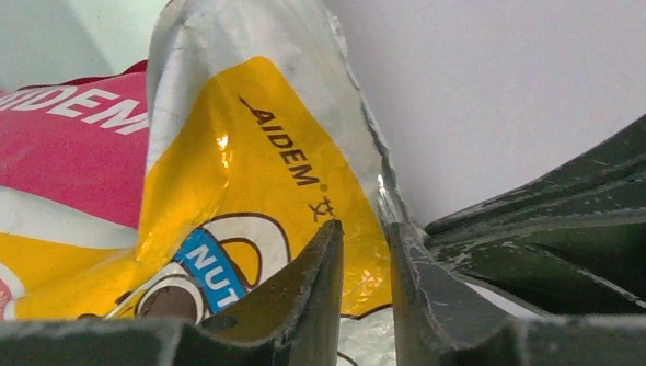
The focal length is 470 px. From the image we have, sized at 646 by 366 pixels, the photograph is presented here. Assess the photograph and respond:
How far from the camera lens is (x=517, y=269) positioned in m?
0.155

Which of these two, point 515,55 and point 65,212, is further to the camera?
point 515,55

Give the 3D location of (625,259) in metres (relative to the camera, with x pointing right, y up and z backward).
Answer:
(0.102, -0.026, -0.149)

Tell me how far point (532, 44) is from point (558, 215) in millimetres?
499

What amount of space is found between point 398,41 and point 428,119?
0.124 meters

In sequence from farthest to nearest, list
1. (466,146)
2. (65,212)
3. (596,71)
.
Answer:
(466,146) > (596,71) > (65,212)

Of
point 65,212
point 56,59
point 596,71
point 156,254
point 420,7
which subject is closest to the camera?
point 156,254

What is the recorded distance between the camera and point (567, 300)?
158 mm

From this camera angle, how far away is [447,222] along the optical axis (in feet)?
0.516

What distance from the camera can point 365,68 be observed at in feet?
2.268

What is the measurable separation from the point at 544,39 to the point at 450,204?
0.296 m

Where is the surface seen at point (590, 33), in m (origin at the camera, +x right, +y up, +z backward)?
(0.318, 0.178, -0.525)

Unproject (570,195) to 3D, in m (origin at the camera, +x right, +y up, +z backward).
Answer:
(0.081, -0.004, -0.146)

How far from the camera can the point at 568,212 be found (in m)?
0.138

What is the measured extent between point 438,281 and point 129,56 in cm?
34.4

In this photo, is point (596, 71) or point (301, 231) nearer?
point (301, 231)

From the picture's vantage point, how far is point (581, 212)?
0.137 m

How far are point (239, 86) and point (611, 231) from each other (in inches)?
4.90

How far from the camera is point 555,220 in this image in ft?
0.457

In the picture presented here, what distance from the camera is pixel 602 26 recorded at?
20.27 inches

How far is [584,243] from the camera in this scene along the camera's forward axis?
0.146 m

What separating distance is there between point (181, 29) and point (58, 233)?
0.078 metres

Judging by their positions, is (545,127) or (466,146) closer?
(545,127)
